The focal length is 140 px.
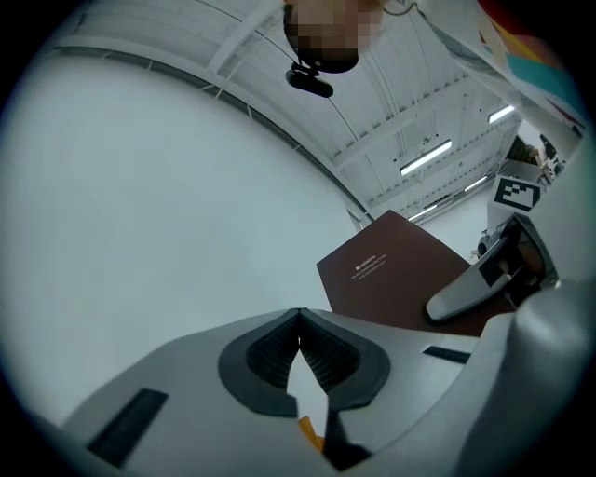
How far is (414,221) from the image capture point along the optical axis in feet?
14.402

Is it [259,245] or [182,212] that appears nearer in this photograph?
[182,212]

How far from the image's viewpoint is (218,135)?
2.210 feet

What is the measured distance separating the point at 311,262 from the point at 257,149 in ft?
2.954

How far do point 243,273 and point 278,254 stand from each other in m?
0.203

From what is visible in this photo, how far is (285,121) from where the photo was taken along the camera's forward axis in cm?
123.1

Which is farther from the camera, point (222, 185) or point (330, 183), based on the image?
point (330, 183)

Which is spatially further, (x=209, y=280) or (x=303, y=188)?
(x=303, y=188)

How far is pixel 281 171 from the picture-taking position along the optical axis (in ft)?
3.433

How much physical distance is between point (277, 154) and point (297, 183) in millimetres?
332

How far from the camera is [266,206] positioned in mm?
723

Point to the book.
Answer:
(396, 271)

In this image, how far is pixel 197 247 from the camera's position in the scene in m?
0.387

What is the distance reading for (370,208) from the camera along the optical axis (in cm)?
332.7

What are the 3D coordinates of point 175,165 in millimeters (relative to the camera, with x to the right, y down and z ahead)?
(-481, -293, 415)

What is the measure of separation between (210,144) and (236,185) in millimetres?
303

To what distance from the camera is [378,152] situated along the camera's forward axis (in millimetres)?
1963

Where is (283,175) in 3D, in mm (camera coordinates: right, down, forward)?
(-107, -496, 1033)
